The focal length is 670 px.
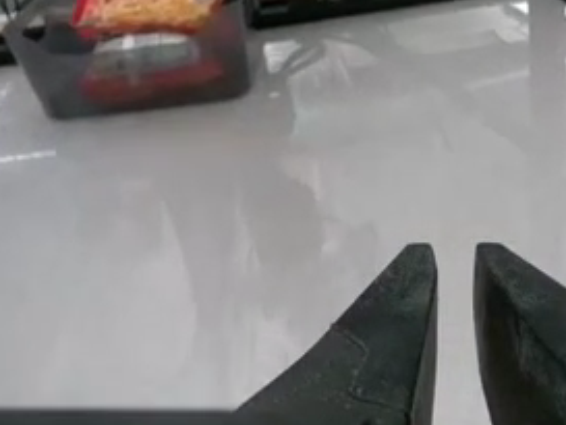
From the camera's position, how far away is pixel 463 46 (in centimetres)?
61.1

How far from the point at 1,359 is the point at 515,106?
37.6cm

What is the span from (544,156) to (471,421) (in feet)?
0.722

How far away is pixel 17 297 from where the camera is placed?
1.334 feet

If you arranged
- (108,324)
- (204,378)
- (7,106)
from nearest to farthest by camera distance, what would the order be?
1. (204,378)
2. (108,324)
3. (7,106)

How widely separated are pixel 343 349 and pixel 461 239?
12.55 inches

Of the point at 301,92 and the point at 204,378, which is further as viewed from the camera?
the point at 301,92

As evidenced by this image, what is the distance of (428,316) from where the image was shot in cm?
7.9

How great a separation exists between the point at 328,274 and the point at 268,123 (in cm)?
20.2

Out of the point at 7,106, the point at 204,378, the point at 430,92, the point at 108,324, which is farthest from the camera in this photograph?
the point at 7,106

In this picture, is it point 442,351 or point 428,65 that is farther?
point 428,65

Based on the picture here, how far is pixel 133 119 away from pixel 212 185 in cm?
15.0

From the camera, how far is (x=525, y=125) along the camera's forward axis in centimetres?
46.8

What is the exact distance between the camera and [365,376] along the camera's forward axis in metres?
0.065

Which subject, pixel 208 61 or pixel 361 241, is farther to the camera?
pixel 208 61

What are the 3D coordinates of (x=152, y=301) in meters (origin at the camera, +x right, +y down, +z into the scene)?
(-0.068, 0.048, 0.382)

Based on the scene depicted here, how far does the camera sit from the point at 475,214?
0.391 metres

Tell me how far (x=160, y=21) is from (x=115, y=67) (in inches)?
2.12

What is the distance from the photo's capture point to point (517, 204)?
0.393 meters

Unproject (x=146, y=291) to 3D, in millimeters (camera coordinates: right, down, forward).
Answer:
(-73, 43, 390)

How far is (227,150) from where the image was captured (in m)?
0.515

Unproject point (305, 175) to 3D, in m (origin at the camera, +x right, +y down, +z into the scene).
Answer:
(0.017, -0.026, 0.466)

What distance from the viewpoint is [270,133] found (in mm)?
526
